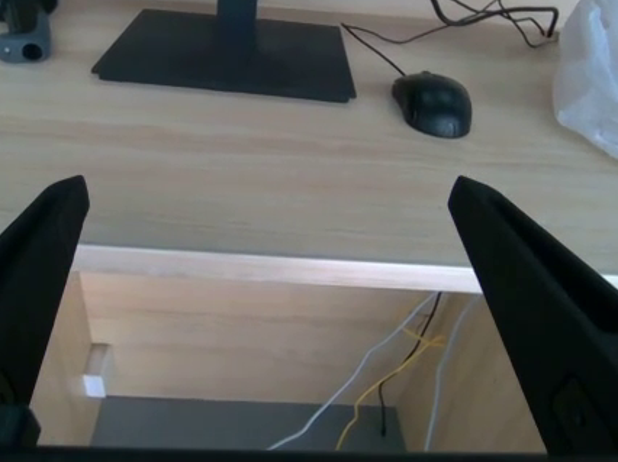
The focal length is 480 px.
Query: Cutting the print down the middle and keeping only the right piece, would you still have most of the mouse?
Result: yes
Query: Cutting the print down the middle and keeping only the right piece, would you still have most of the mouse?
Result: yes
